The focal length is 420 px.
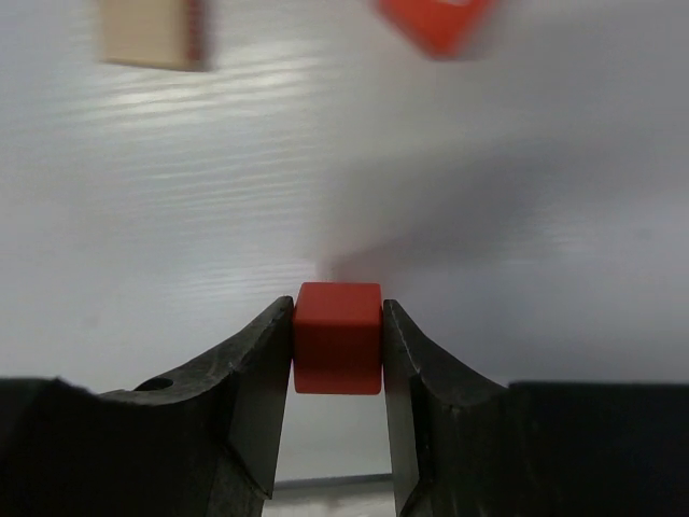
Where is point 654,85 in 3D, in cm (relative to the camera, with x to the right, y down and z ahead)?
(10.6, -6.0, 14.8)

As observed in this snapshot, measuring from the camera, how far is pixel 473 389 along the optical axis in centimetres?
7.2

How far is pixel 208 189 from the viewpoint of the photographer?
0.556 feet

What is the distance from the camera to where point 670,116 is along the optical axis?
151 millimetres

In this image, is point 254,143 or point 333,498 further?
point 333,498

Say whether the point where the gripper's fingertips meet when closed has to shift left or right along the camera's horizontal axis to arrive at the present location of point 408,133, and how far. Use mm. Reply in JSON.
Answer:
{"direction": "right", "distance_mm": 26}

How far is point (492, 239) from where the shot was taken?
0.172m

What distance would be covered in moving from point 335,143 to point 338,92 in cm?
1.9

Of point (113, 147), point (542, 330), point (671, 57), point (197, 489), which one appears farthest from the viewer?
point (542, 330)

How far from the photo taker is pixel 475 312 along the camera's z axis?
0.184m

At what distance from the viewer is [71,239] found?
18.1 cm

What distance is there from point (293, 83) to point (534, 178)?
0.098 metres

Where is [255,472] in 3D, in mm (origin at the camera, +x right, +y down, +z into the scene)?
(-21, 47, 90)

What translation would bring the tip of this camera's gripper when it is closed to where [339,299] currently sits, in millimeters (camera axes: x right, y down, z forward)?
(1, -5, -11)

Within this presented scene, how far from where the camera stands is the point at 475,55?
14.7 cm

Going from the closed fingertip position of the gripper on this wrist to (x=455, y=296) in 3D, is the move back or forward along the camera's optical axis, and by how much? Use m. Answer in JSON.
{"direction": "forward", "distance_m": 0.033}

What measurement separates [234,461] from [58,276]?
0.161 metres

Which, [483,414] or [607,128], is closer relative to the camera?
[483,414]

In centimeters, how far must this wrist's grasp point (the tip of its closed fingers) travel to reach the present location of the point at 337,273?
3.4

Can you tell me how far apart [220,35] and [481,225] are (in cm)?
12.1

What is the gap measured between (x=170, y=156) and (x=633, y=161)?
0.178 metres

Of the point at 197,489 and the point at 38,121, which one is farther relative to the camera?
the point at 38,121

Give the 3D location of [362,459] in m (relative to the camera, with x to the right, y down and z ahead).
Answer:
(0.004, 0.107, 0.220)

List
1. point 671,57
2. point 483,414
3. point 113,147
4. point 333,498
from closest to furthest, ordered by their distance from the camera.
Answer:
1. point 483,414
2. point 671,57
3. point 113,147
4. point 333,498

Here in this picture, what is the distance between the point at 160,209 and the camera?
174 millimetres

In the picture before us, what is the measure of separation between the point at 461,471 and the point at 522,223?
13.6 centimetres

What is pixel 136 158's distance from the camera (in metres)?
0.166
